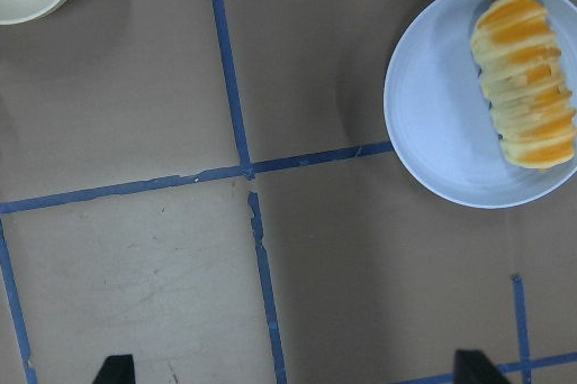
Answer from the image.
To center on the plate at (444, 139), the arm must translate right.
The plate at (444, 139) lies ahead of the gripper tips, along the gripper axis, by 13 inches.
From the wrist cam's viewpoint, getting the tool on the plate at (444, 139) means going up.
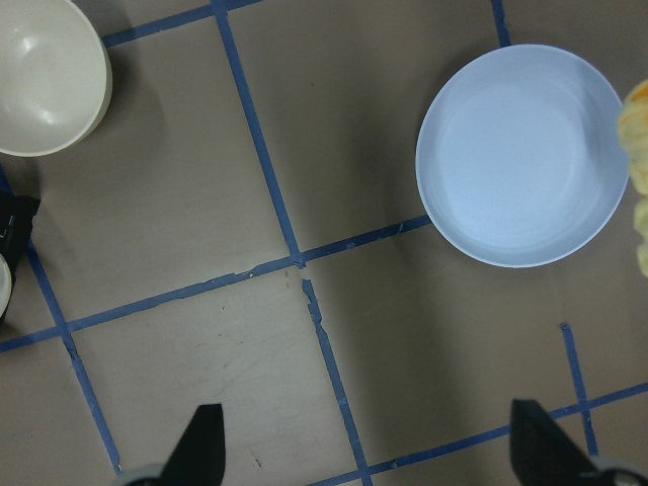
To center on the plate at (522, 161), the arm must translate right.
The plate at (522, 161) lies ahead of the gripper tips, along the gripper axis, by 12 inches.
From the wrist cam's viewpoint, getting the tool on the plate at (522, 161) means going up.
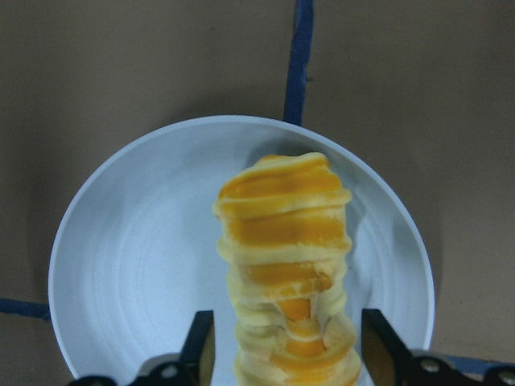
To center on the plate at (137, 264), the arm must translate left.
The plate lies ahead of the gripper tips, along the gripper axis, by 2 inches.
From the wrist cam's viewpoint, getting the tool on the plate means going up.
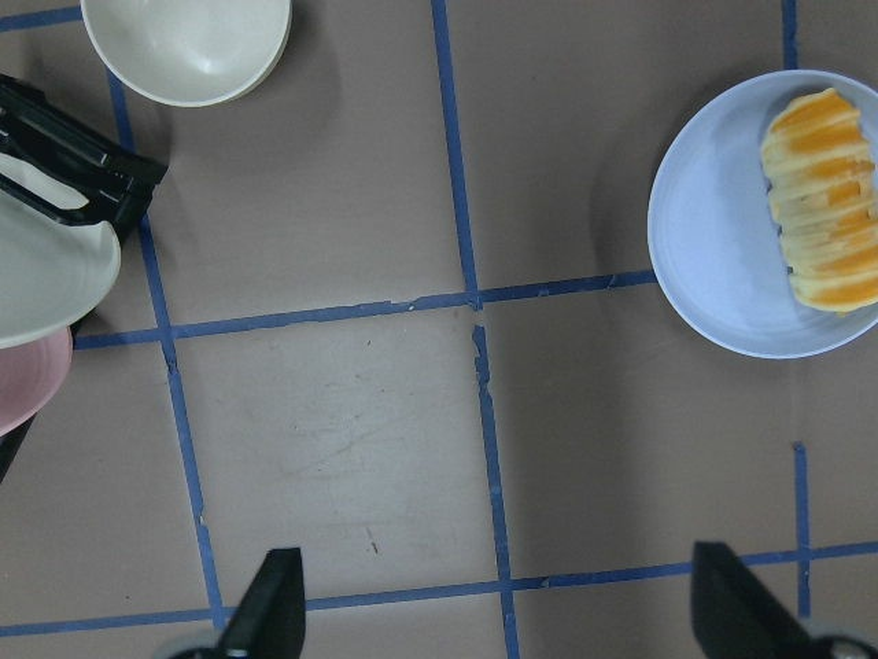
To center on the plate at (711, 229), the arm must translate right.
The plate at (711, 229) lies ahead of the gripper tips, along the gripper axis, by 13 inches.
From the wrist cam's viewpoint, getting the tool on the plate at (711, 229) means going up.
